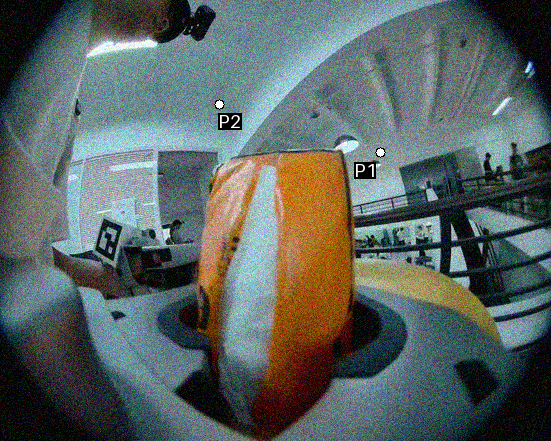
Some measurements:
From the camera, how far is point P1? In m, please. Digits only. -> 3.81
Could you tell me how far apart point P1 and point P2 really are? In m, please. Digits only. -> 5.38
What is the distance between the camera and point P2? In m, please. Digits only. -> 1.83
